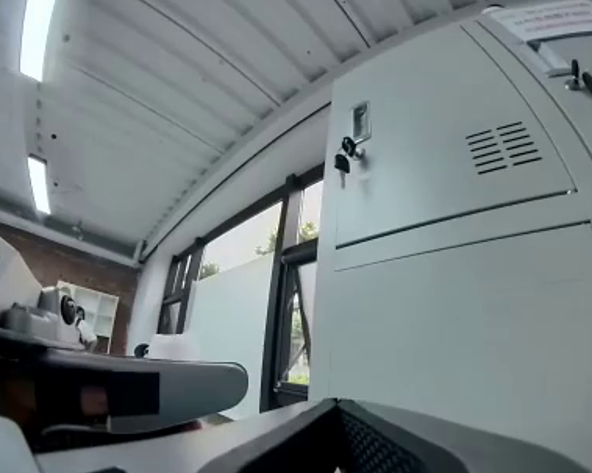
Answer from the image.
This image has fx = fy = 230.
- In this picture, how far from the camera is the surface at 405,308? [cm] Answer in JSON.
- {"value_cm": 19.4}
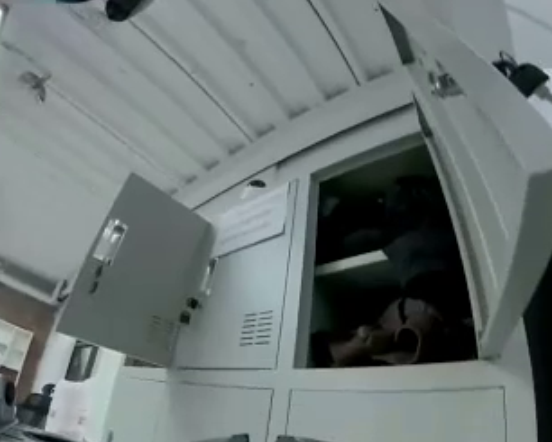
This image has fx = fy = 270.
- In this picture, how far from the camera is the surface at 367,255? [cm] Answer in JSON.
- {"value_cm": 47.1}
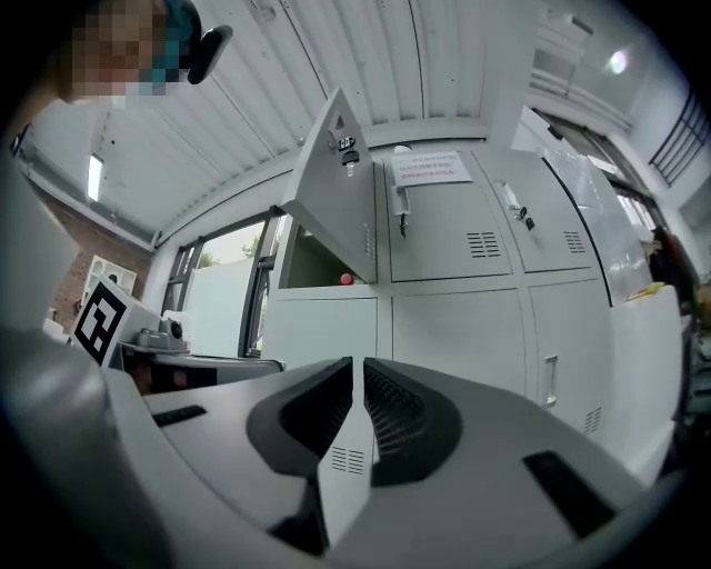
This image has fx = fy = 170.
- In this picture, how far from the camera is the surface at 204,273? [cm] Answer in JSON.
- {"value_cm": 187.1}
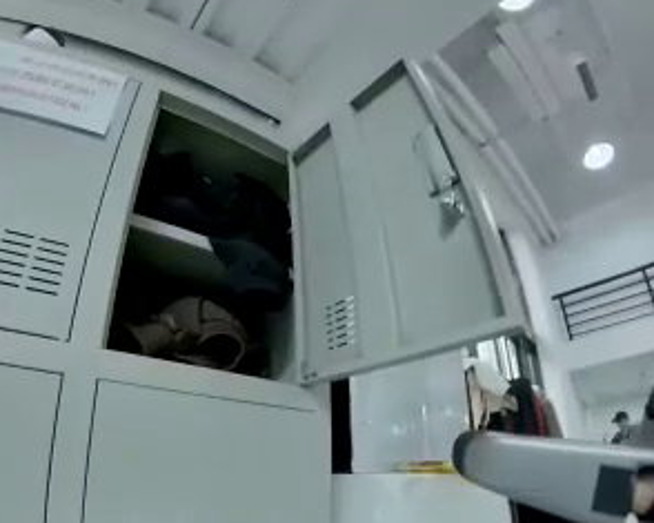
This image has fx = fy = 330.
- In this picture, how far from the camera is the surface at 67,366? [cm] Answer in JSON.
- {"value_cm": 22.1}
